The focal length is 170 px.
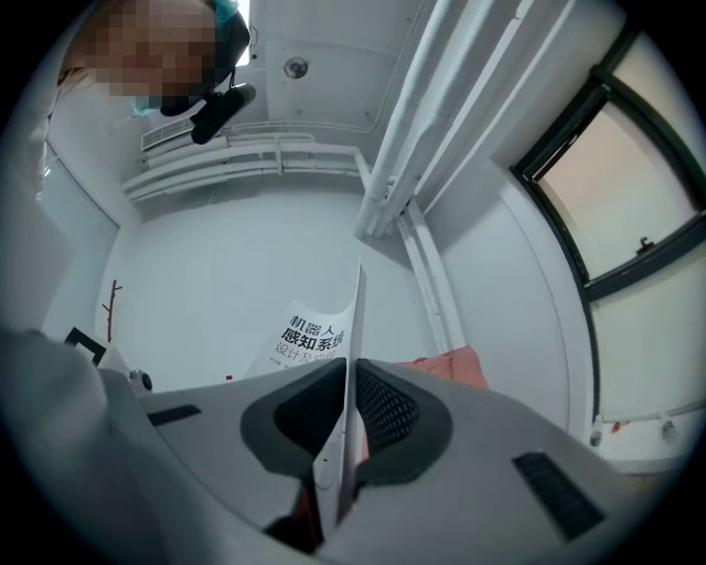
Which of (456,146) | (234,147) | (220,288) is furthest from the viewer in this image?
(234,147)

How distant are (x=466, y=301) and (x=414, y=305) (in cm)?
33.9

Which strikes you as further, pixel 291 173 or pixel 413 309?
pixel 291 173

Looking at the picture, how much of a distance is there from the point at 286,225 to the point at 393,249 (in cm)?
71.9

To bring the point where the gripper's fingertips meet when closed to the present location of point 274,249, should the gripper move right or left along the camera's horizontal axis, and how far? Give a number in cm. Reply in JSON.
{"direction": "left", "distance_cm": 45.1}

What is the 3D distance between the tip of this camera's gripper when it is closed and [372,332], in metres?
0.814

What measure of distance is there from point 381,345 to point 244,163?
1711mm

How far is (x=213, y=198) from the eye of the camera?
90.7 cm

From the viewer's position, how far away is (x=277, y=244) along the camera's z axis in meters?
0.917

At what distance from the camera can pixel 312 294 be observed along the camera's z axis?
87.5 centimetres

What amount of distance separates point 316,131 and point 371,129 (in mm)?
564

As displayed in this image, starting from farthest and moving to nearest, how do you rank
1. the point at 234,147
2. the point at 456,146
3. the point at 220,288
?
the point at 234,147, the point at 220,288, the point at 456,146

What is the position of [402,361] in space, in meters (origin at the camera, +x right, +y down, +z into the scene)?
(0.269, 0.466, 0.852)

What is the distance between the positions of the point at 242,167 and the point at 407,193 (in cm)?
131.4

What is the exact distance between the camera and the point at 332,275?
37.10 inches

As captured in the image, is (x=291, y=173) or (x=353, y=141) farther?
(x=353, y=141)

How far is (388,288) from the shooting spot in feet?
3.278

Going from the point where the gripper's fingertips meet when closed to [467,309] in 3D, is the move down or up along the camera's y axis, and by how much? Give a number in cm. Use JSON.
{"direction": "down", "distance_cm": 9.9}

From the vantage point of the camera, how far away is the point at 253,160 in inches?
44.46

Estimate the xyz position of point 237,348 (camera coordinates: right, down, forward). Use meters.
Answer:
(-0.557, 0.339, 0.672)

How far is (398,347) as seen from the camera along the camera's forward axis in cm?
87.7

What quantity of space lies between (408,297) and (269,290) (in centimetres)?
80.7

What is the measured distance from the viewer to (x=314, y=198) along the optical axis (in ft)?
3.654

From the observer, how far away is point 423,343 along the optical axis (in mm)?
914

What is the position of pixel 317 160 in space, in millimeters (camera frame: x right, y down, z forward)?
(-317, -1016, 1257)

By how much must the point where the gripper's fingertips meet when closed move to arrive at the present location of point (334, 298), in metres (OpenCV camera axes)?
(-0.096, 0.060, 0.790)

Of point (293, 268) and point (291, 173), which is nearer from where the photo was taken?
point (293, 268)
